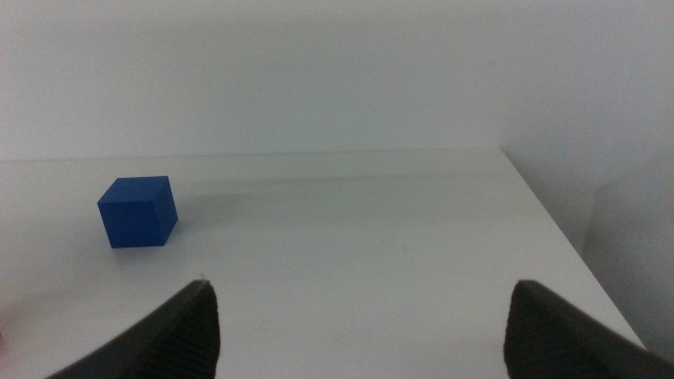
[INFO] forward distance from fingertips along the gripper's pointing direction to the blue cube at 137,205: 30.0 cm
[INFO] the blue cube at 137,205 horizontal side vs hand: left
